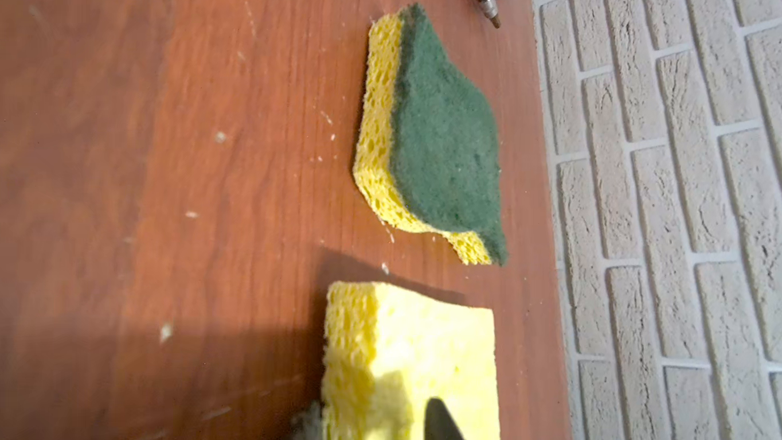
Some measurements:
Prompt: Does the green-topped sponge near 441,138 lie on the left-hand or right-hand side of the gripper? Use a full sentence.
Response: The side of the gripper that the green-topped sponge near 441,138 is on is the right.

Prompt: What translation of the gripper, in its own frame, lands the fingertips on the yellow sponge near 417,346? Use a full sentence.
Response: Using the gripper's own axes, the move from the fingertips to the yellow sponge near 417,346 is 0.011 m to the right, 0.011 m up and 0.010 m forward.

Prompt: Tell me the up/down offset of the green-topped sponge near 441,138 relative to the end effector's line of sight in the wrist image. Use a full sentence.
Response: The vertical component of the green-topped sponge near 441,138's offset from the gripper axis, in the wrist image, is 0.040 m up.

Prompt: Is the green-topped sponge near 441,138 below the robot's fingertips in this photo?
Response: No.

